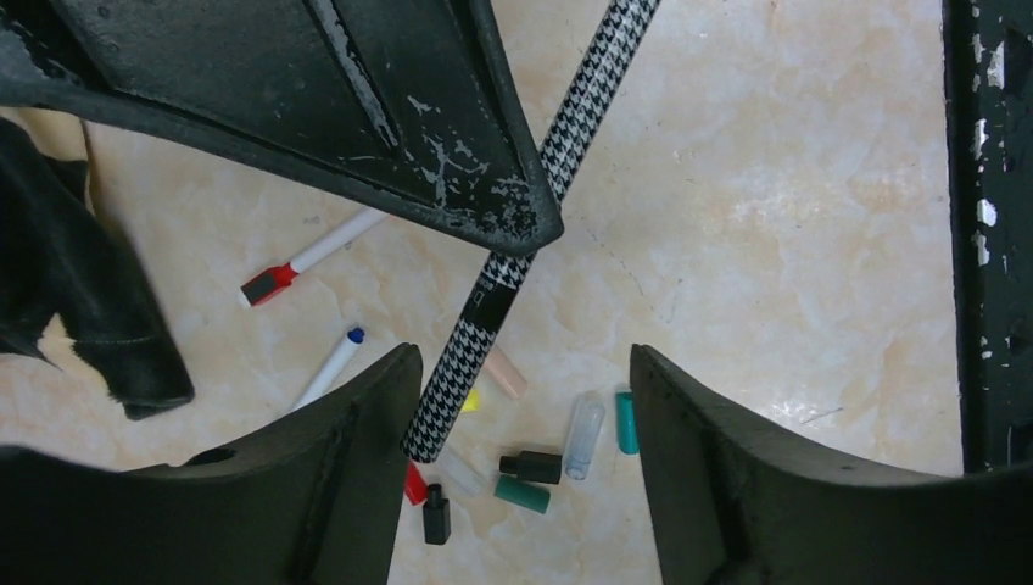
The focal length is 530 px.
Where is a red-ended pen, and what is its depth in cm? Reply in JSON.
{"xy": [305, 256], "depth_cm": 29.0}
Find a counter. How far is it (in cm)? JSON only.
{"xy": [781, 219], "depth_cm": 24.5}
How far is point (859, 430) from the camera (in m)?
0.255
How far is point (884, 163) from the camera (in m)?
0.233
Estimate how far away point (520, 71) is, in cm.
25.7
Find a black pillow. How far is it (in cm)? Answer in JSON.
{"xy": [73, 280], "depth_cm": 29.2}
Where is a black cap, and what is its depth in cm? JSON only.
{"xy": [530, 466], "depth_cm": 28.1}
